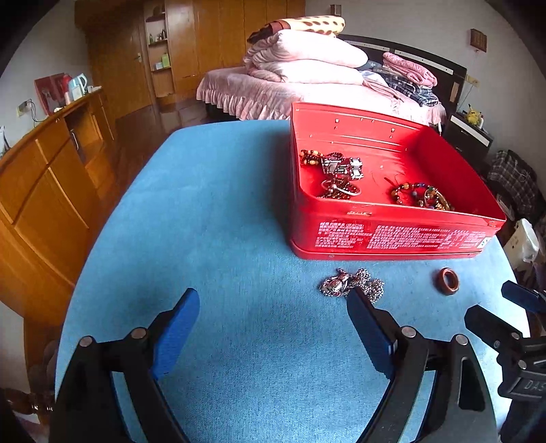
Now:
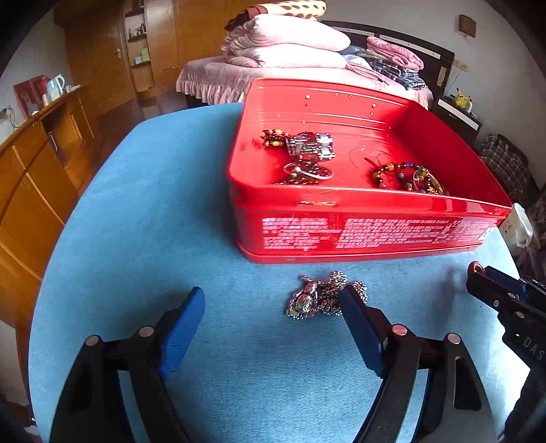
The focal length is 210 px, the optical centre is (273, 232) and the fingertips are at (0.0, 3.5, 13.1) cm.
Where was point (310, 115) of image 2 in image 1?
[338, 136]
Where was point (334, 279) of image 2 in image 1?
[360, 274]
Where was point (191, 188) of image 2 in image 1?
[241, 196]
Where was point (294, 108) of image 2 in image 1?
[324, 130]
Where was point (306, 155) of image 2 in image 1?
[339, 175]
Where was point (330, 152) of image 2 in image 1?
[360, 174]
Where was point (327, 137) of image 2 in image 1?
[358, 161]
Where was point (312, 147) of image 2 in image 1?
[344, 168]
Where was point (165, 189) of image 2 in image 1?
[216, 195]
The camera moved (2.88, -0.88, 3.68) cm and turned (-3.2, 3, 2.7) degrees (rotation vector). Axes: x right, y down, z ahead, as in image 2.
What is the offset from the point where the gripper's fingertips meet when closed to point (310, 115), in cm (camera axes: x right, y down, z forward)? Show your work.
In image 1: (338, 136)
Lens distortion: too large to triangulate
Depth by eye ≈ 26.3 cm
Right of the camera ≈ 5.4 cm
Down from the camera ≈ -16.8 cm
From the fingertips = (right, down, depth) - fingertips = (5.4, -16.8, 26.3) - (0.0, 3.5, 13.1) = (5.4, -20.3, 13.2) cm
If I closed now, would that point be between the fingertips? no
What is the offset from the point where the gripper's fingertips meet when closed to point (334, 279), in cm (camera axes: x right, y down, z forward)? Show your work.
In image 1: (360, 274)
Lens distortion: small
Corrected for the turn = (360, 274) rotated by (3.2, -3, -2.7) degrees = (348, 257)
Disparity in y = 257 - 279 = -22 px
Pixels from centre = 257 - 232 = 25 px
Depth = (focal length * move down - pixels from centre * move ahead) / disparity = (210 * (-0.88) - 25 * 3.68) / (-22) = (-184.8 - 92) / (-22) = -276.8 / (-22) = 12.6 cm
Right of the camera ≈ 3.9 cm
Down from the camera ≈ 3.0 cm
From the fingertips = (right, down, depth) - fingertips = (3.9, 3.0, 12.6) - (0.0, 3.5, 13.1) = (3.9, -0.5, -0.5) cm
If I closed now, would that point be between the fingertips? maybe
